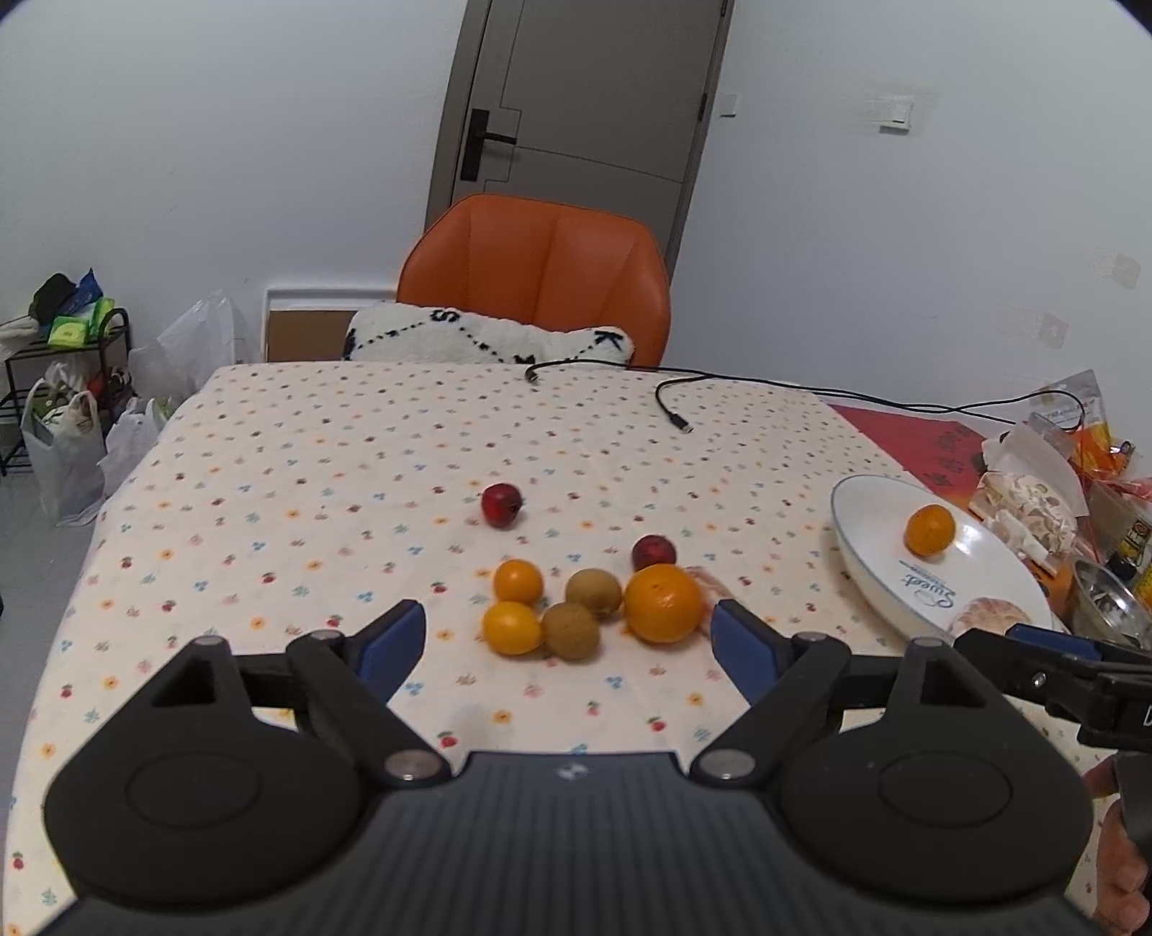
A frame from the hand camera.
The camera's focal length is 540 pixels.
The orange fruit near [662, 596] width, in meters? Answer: That'd be about 0.038 m.
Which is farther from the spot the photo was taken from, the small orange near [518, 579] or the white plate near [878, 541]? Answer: It's the white plate.
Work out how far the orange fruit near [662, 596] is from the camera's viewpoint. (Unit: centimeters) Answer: About 24.5 cm from the camera.
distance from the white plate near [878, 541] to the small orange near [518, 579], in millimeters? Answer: Around 287 mm, point to point.
